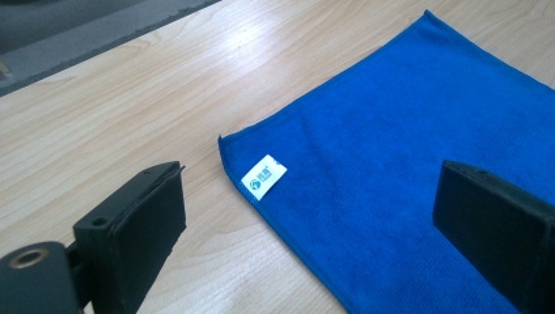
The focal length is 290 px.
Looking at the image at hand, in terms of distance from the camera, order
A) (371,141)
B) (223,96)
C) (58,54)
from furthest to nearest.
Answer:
(58,54), (223,96), (371,141)

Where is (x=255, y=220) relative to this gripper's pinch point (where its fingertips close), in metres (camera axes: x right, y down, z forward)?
(-0.025, 0.038, 0.092)

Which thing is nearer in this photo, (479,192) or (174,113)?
(479,192)

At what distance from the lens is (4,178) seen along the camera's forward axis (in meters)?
0.218

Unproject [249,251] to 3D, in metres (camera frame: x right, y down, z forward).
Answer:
(-0.020, 0.065, 0.193)

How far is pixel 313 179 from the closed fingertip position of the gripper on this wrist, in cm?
11.0

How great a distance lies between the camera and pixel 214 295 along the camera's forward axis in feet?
0.587

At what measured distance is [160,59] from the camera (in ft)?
0.965

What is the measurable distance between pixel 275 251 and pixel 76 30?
1.495 meters

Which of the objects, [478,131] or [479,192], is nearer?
[479,192]

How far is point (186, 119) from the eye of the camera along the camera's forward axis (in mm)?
253

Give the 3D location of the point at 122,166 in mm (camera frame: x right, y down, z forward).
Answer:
(-124, 8, 226)

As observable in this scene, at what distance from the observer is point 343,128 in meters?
0.249

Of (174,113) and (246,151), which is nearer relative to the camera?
(246,151)

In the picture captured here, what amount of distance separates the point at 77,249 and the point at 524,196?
0.342ft

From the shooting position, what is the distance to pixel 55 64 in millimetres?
1117

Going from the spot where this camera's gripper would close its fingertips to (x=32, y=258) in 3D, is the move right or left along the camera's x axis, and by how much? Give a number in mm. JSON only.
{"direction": "left", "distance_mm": 60}

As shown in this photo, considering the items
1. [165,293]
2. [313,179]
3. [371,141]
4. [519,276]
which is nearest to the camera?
[519,276]

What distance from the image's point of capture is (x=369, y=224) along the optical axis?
204 millimetres

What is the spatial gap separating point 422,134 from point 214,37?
0.779ft

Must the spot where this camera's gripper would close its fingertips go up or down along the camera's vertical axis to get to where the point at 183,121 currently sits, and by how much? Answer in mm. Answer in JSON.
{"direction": "up", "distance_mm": 39}

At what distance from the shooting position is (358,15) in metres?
0.345

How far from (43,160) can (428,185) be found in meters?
0.307

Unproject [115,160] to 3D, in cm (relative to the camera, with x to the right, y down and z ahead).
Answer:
(-13.1, 0.3, 22.9)

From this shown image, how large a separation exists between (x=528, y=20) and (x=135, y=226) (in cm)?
48.1

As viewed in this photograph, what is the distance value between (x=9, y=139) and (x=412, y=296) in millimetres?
333

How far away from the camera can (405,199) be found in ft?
0.703
